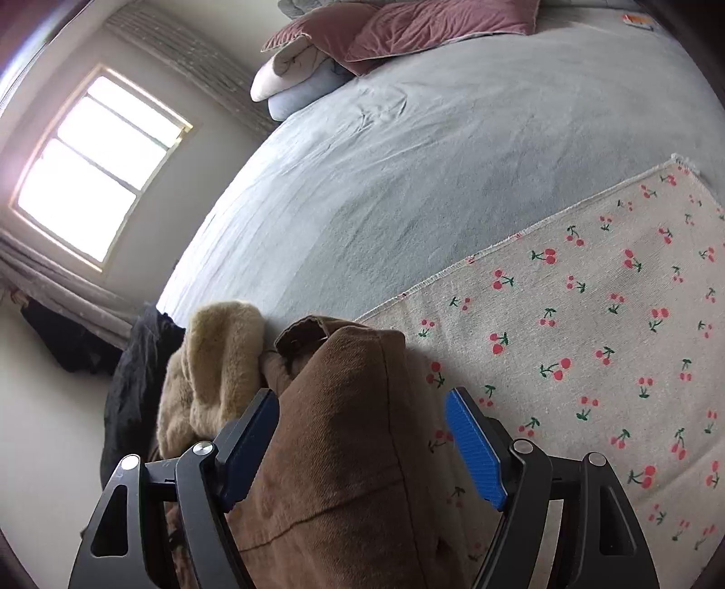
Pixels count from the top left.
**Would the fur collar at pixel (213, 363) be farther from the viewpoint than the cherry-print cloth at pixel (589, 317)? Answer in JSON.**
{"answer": true}

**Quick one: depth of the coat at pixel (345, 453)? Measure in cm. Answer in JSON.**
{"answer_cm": 11.3}

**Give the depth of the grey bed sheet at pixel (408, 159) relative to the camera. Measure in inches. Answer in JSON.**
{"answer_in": 11.5}

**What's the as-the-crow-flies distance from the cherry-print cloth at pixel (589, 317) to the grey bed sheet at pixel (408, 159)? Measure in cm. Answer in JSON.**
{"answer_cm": 26.5}

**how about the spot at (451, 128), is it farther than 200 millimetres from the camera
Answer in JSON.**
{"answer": true}

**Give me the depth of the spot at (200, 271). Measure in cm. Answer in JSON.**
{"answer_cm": 66.6}

